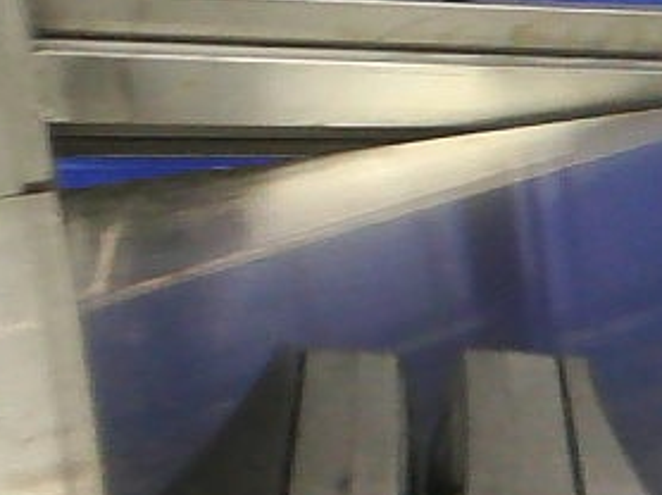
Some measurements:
Query: Tell me the distance from the viewpoint to the surface at (370, 474). Roughly is fine.
Result: around 9 cm
Query: What's the distance from my viewpoint to the surface at (410, 53)? Roughly is fine.
Result: around 69 cm
Query: Checking: how far is the surface at (482, 327) from the surface at (370, 474)? Roughly is fine.
Result: around 37 cm
Query: How much distance separates the camera from the surface at (413, 44)? Roughly is fine.
Result: around 70 cm
Query: Please verify whether the lens is less than 29 cm from the surface at (184, 158). (Y/N)
Result: N
Query: Report the depth value at the surface at (553, 32). Roughly is fine.
Result: around 72 cm
